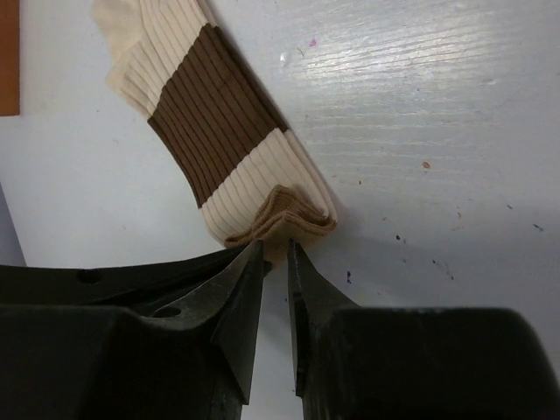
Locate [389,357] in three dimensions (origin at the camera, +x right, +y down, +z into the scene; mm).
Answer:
(9, 14, 31)

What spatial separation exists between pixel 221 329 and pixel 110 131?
0.254 meters

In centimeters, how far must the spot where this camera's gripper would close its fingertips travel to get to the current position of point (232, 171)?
5.7

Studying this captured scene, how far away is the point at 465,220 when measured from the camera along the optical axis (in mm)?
121

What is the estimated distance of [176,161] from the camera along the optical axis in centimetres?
22.0

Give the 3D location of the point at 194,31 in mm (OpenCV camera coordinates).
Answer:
(-49, -94, 180)

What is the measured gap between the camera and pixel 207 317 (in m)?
0.071

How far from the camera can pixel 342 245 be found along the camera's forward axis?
0.519 ft

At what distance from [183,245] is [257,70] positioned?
0.142 metres

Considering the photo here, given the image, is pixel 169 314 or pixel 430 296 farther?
pixel 430 296

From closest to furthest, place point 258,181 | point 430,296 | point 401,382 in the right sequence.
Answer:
point 401,382 < point 430,296 < point 258,181

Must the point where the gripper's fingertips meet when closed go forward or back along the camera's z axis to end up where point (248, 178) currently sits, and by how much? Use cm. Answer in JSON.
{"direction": "forward", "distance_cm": 2.7}

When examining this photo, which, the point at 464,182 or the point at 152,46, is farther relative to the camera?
the point at 152,46

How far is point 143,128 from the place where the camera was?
0.243 meters

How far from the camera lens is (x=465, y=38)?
10.6 centimetres

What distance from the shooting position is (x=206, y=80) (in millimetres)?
182

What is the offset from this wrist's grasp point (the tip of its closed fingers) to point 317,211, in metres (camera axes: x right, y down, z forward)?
(0.019, -0.017, 0.008)

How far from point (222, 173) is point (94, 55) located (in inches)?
6.41

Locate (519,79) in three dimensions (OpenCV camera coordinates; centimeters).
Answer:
(6.9, -3.8, 10.0)

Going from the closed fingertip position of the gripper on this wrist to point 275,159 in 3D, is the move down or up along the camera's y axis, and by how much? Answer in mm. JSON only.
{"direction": "up", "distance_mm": 42}

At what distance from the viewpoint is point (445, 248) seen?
0.420 feet

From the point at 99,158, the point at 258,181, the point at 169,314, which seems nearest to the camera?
the point at 169,314

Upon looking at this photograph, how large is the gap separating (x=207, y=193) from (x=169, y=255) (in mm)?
93

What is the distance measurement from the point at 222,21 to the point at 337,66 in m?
0.071

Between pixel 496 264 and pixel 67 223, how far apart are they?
45.1cm

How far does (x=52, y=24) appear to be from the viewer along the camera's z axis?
0.966ft
